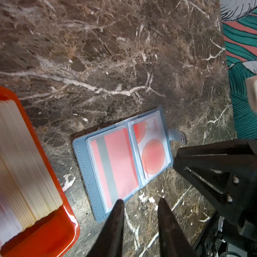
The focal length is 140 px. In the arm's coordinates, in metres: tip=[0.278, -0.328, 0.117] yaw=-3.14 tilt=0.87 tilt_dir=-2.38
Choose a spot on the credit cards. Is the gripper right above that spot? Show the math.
Credit cards: at (4, 156)
Where the gripper would land: (83, 177)
Offset right in the picture ≈ -0.067 m
Offset up in the picture ≈ 0.031 m
Picture right, in the arm's axes = (cos(yaw), sin(yaw)) = (cos(-3.14), sin(-3.14)) = (-1.000, -0.002)
Picture up, in the arm's axes = (-sin(yaw), cos(yaw)) = (0.002, -1.000)
Move = offset right · picture right + offset up · picture up = -0.067 · (-1.000, -0.002) + 0.031 · (0.002, -1.000) = (0.067, -0.031) m
New position = tip + move = (0.278, -0.328) + (0.067, -0.031) = (0.345, -0.359) m
Length of the move = √(0.067² + (-0.031)²) = 0.074 m
Lined up (within 0.02 m)? 0.074 ≥ 0.02, so no
